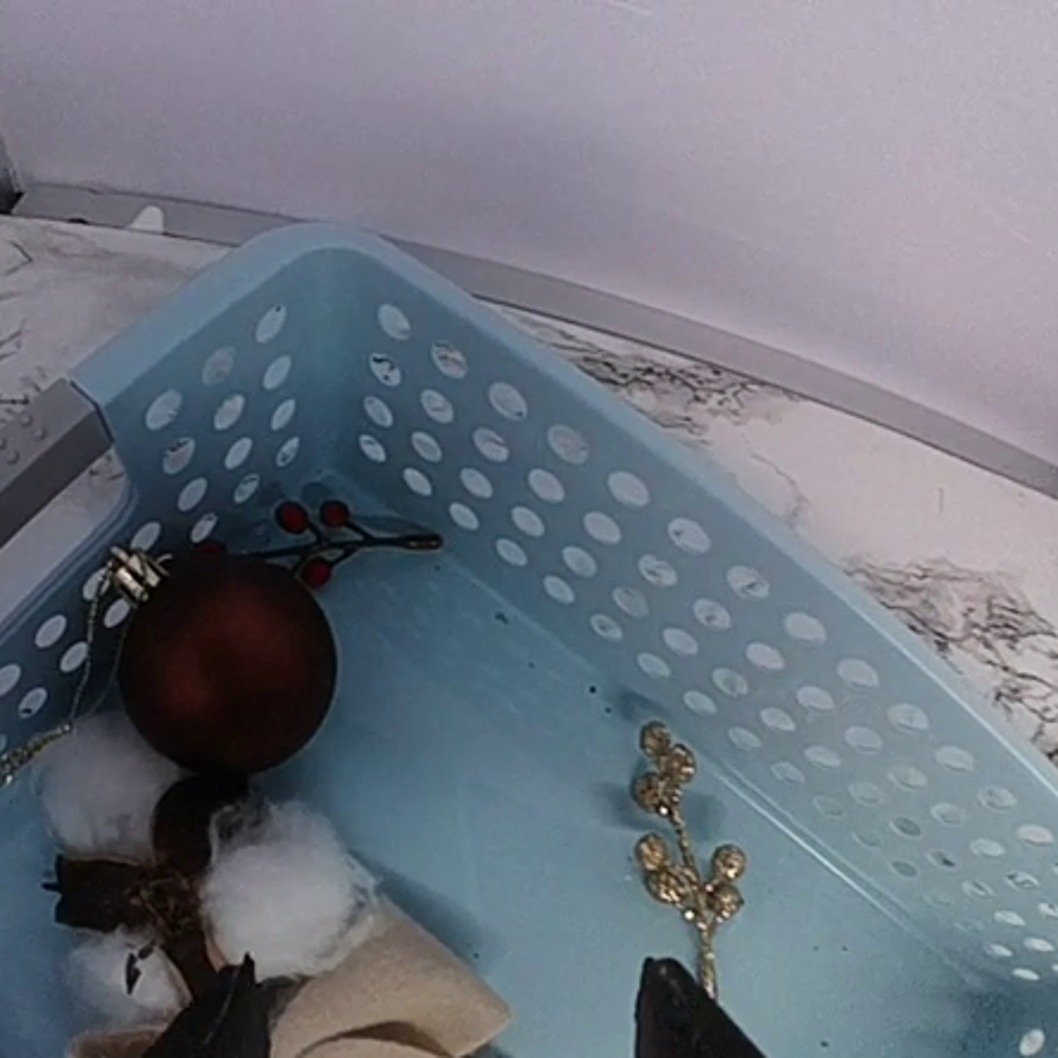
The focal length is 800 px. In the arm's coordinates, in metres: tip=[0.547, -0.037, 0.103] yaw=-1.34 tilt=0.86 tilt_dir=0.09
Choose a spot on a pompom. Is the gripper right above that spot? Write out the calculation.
Pompom: pixel (288, 902)
Going straight down, the gripper lands at: (401, 973)
Error right in the image ≈ -0.024 m
Error up in the image ≈ 0.015 m
Image right, in the arm's axes = (cos(yaw), sin(yaw)) = (cos(-1.34), sin(-1.34)) = (0.229, -0.973)
Image up, in the arm's axes = (-sin(yaw), cos(yaw)) = (0.973, 0.229)
Move = error right × image right + error up × image up = -0.024 × (0.229, -0.973) + 0.015 × (0.973, 0.229) = (0.009, 0.027) m
Goal = tip + move = (0.547, -0.037) + (0.009, 0.027) = (0.556, -0.010) m
Distance to move = √(0.009² + 0.027²) = 0.028 m
Lined up (within 0.02 m)? 0.028 ≥ 0.02, so no
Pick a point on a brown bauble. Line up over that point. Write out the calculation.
Brown bauble: pixel (229, 655)
Going straight down, the gripper lands at: (401, 973)
Error right in the image ≈ -0.037 m
Error up in the image ≈ 0.063 m
Image right, in the arm's axes = (cos(yaw), sin(yaw)) = (cos(-1.34), sin(-1.34)) = (0.229, -0.973)
Image up, in the arm's axes = (-sin(yaw), cos(yaw)) = (0.973, 0.229)
Move = error right × image right + error up × image up = -0.037 × (0.229, -0.973) + 0.063 × (0.973, 0.229) = (0.053, 0.050) m
Goal = tip + move = (0.547, -0.037) + (0.053, 0.050) = (0.600, 0.013) m
Distance to move = √(0.053² + 0.050²) = 0.073 m
Already lined up (within 0.02 m)? 0.073 ≥ 0.02, so no
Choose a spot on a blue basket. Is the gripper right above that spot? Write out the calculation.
Blue basket: pixel (954, 956)
Going straight down, the gripper lands at: (401, 973)
Error right in the image ≈ 0.164 m
Error up in the image ≈ -0.015 m, after correcting for the viewing angle (in raw pixels, the point is above the landing spot)
Image right, in the arm's axes = (cos(yaw), sin(yaw)) = (cos(-1.34), sin(-1.34)) = (0.229, -0.973)
Image up, in the arm's axes = (-sin(yaw), cos(yaw)) = (0.973, 0.229)
Move = error right × image right + error up × image up = 0.164 × (0.229, -0.973) + (-0.015) × (0.973, 0.229) = (0.023, -0.163) m
Goal = tip + move = (0.547, -0.037) + (0.023, -0.163) = (0.570, -0.200) m
Distance to move = √(0.023² + (-0.163)²) = 0.165 m
Lined up (within 0.02 m)? 0.165 ≥ 0.02, so no
